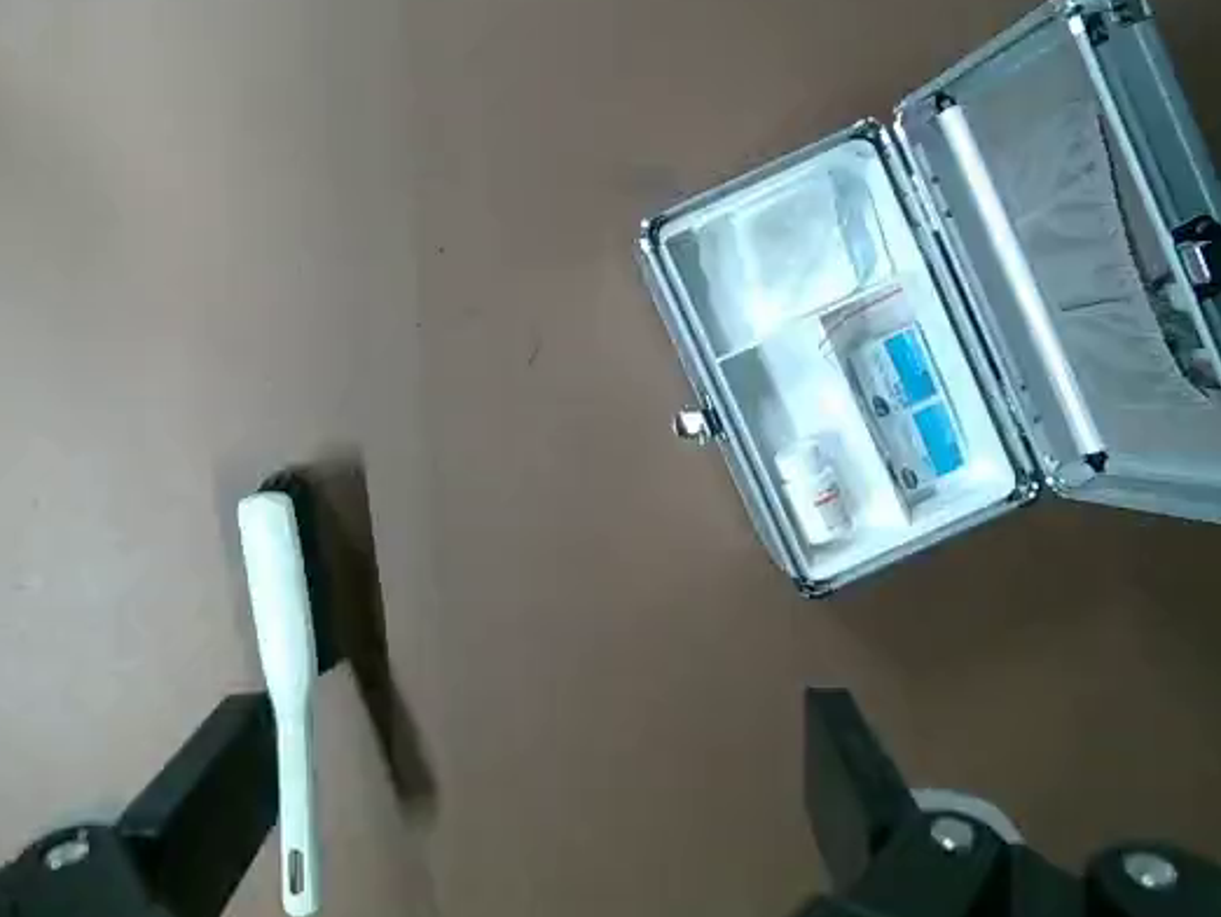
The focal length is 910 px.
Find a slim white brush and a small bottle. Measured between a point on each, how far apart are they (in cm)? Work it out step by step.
Slim white brush: pixel (270, 522), depth ≈ 60.5 cm
Small bottle: pixel (810, 483), depth ≈ 55.2 cm
Difference across the image ≈ 35.1 cm
Depth difference = 60.5 − 55.2 = 5.3 cm
Straight-line distance = √(difference across the image² + depth difference²) = √(35.1² + 5.3²) = 35.5 cm
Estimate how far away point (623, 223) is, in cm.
65.1
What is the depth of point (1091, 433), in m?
0.524
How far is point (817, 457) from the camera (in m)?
0.557
